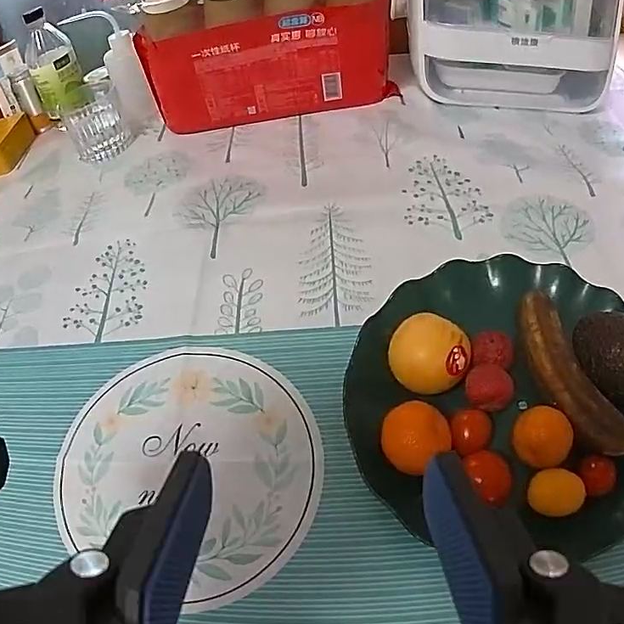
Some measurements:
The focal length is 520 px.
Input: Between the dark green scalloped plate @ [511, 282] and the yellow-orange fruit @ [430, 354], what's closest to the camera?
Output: The yellow-orange fruit.
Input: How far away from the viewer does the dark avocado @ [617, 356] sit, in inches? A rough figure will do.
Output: Approximately 12 inches.
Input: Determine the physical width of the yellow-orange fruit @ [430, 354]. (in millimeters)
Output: Approximately 54 millimeters.
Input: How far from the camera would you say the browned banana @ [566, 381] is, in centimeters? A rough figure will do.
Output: Approximately 31 centimeters.
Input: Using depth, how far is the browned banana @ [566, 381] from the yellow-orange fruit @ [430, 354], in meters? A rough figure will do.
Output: Approximately 0.09 meters.
